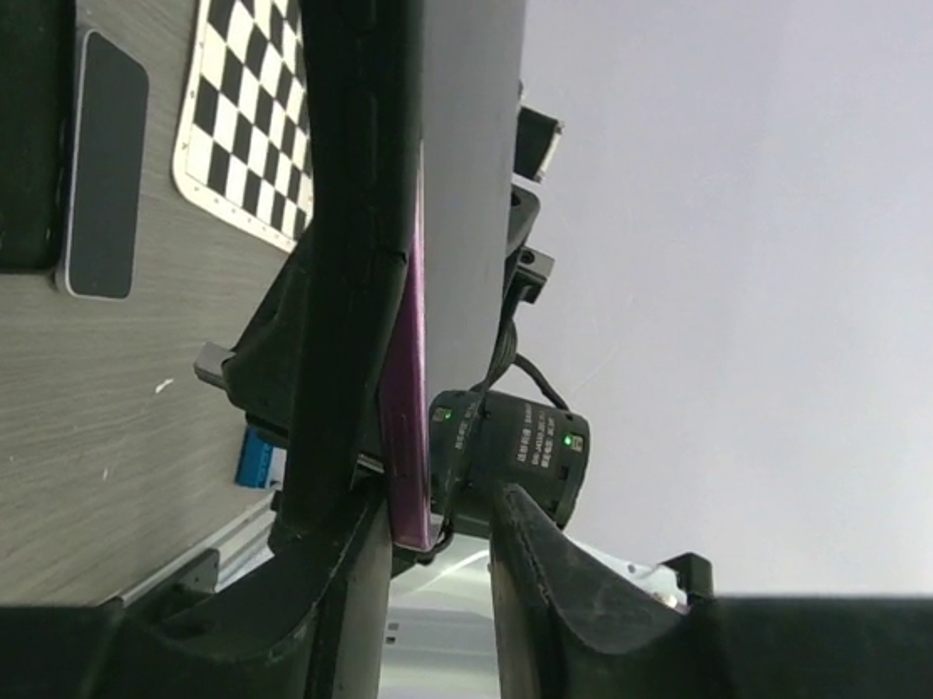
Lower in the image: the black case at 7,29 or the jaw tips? The jaw tips.
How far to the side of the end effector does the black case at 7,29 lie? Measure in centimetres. Left by 20.1 centimetres.
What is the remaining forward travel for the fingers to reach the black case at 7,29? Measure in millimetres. 263 millimetres.
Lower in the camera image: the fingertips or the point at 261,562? The point at 261,562.
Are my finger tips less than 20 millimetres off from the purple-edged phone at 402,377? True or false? False.
